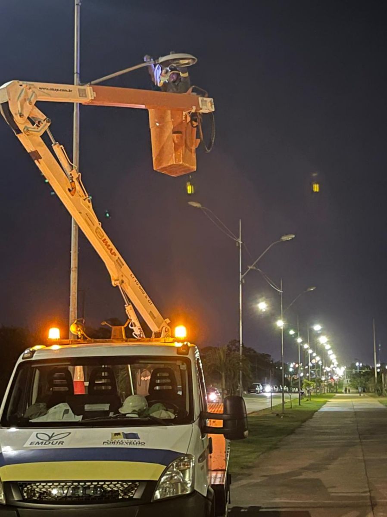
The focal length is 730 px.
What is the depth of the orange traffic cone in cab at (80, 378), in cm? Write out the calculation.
Endpoints: (78, 365), (79, 394)
Physical size ≈ 29.3 cm
Size in the image = √((79 − 78)² + (394 − 365)²) = 29 px
Depth = focal length × physical size / size in the image = 730 × 29.3 / 29 = 737.6 cm
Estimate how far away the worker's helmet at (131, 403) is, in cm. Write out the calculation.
Endpoints: (119, 408), (147, 408)
Physical size ≈ 24.3 cm
Size in the image = 147 − 119 = 28 px
Depth = focal length × physical size / size in the image = 730 × 24.3 / 28 = 633.5 cm
